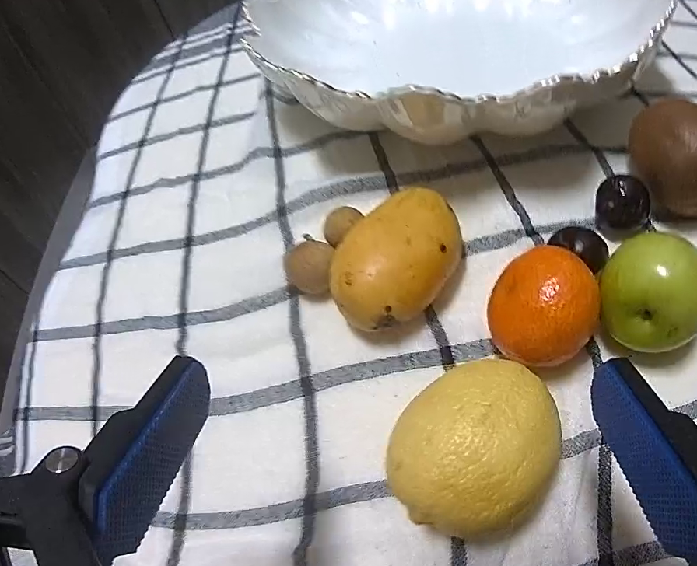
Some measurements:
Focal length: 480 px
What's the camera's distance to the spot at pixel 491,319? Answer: 174 mm
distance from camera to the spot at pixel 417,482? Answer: 130 mm
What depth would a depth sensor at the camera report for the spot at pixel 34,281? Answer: 897 mm
